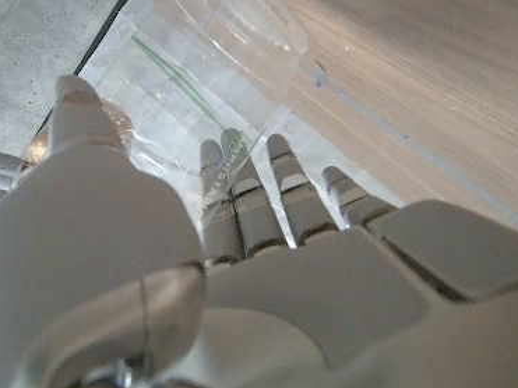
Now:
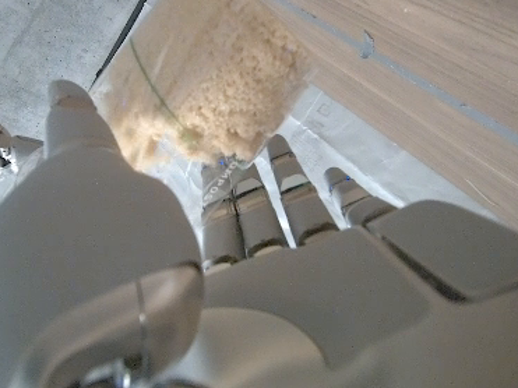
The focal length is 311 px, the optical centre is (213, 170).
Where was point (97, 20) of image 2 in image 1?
[69, 26]
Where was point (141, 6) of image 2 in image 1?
[115, 13]
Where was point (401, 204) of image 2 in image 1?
hidden
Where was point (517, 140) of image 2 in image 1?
[452, 173]
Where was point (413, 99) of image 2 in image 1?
[365, 127]
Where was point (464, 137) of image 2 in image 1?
[410, 165]
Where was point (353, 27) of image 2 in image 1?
[307, 56]
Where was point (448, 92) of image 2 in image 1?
[392, 124]
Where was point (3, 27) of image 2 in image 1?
out of view
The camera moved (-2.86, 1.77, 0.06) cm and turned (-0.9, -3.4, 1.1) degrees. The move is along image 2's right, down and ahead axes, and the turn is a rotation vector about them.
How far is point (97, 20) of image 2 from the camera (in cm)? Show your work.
Same point in image 1: (69, 26)
Lens distortion: small, but non-square pixels can throw off triangulation
Depth ≈ 97.1 cm
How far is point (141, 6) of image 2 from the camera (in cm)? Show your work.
Same point in image 1: (115, 13)
Lens distortion: small, but non-square pixels can throw off triangulation
Depth ≈ 93.7 cm
